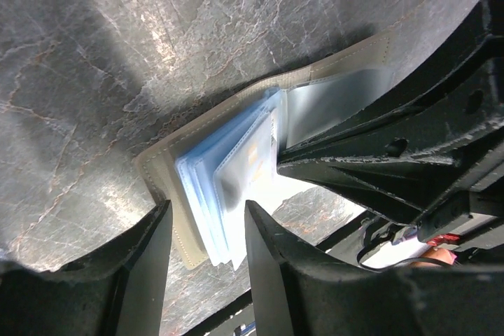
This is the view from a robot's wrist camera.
the taupe card holder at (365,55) lateral side relative to the gripper: right
tool tip to the taupe card holder along axis (meters): 0.084
